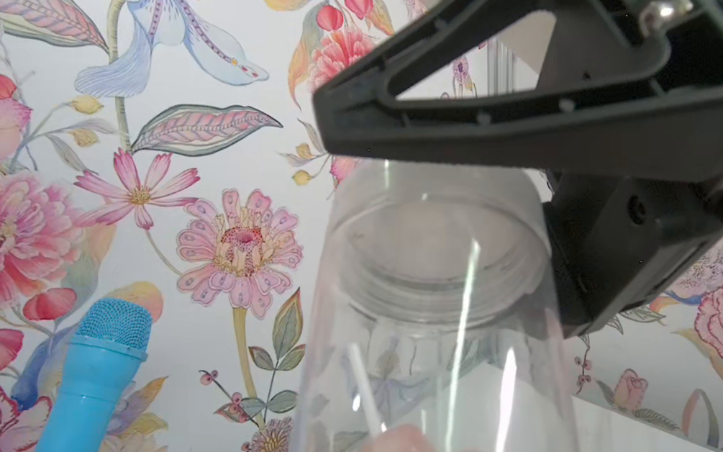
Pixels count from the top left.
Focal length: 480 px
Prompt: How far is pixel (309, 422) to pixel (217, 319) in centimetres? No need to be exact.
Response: Approximately 54cm.

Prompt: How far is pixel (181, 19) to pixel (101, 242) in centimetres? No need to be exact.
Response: Approximately 23cm.

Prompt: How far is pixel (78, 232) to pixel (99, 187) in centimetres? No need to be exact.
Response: Approximately 4cm.

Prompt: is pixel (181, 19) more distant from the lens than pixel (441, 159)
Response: Yes.

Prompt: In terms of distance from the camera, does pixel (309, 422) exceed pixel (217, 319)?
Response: No.

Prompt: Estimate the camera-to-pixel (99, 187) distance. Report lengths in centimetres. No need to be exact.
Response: Approximately 52cm.

